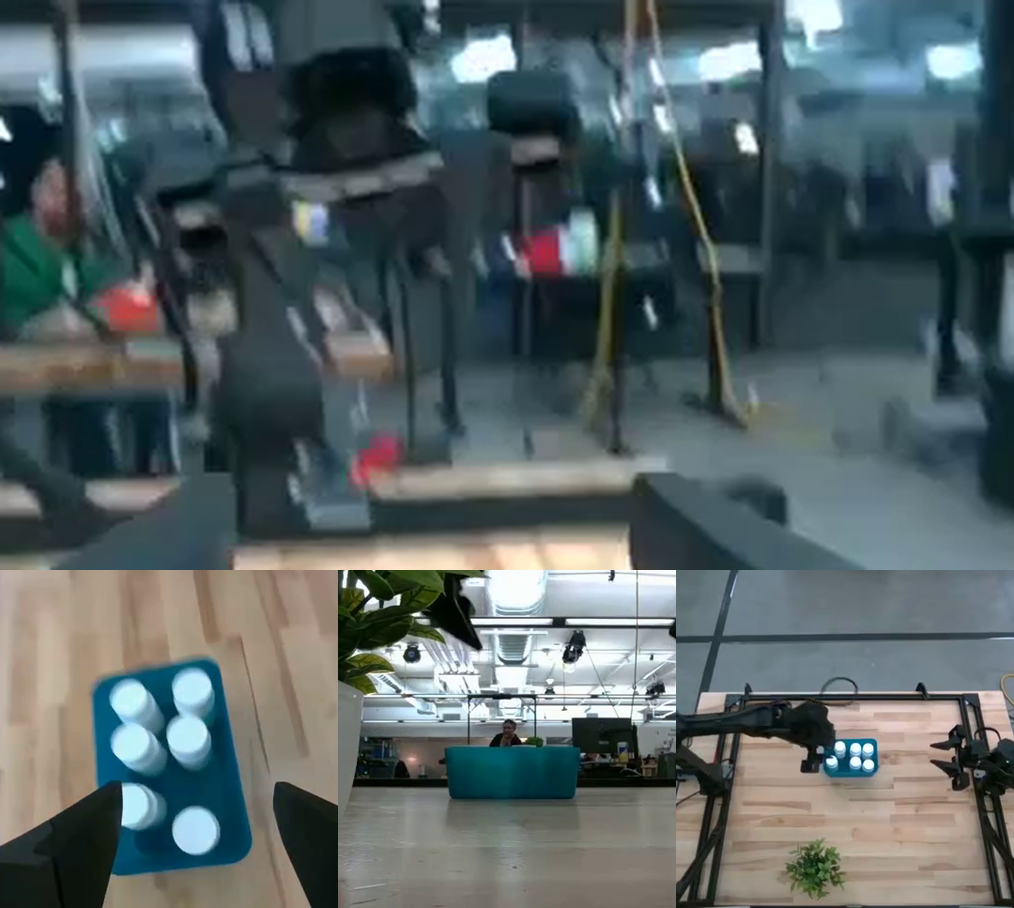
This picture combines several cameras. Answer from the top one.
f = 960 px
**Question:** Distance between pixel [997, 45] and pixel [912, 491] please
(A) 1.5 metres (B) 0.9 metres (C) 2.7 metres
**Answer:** (C) 2.7 metres

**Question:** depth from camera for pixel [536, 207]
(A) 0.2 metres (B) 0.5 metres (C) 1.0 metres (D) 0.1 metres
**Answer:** (B) 0.5 metres

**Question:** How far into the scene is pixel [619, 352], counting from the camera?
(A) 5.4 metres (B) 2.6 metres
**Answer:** (A) 5.4 metres

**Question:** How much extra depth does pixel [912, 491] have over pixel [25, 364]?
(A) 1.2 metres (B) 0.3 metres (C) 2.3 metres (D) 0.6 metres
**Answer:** (C) 2.3 metres

